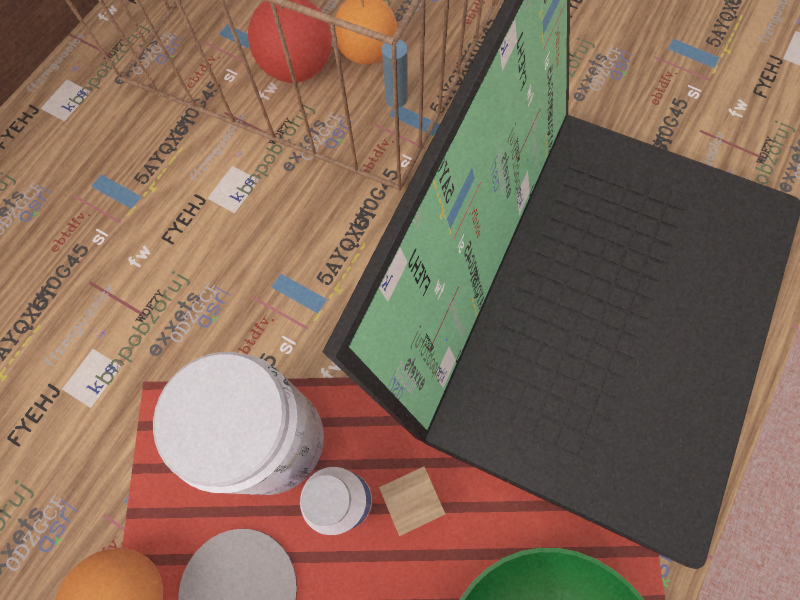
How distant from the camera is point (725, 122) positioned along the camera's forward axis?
579mm

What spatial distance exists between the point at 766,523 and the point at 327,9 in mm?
1100

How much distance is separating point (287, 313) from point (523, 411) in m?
0.222

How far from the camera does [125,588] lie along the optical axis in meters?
0.398

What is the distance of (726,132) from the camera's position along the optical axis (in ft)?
1.887

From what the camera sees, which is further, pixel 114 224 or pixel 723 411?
pixel 114 224

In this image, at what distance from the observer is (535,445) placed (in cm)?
46.8

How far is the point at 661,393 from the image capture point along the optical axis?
48.0cm

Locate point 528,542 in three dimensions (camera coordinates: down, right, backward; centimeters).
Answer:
(19.0, 10.1, -45.6)

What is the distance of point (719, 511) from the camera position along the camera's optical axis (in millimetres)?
451

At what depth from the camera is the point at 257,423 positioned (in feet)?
1.144

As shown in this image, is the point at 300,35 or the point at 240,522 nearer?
the point at 240,522

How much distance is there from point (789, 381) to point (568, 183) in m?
0.866

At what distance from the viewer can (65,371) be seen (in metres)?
0.509

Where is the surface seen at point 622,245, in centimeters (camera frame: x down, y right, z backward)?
(-4.9, 20.0, -52.3)

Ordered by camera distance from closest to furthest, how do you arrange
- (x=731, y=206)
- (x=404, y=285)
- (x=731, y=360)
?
(x=404, y=285), (x=731, y=360), (x=731, y=206)

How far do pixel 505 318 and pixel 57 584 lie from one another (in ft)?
1.365
